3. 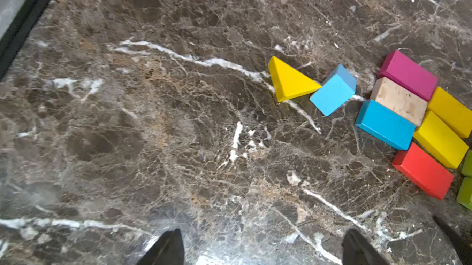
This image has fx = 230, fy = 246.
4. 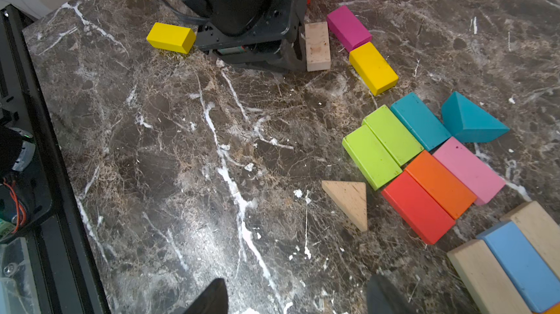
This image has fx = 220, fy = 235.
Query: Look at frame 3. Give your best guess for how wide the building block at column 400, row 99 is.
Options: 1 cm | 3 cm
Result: 3 cm
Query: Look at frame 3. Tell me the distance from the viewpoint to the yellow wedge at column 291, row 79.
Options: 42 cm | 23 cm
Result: 23 cm
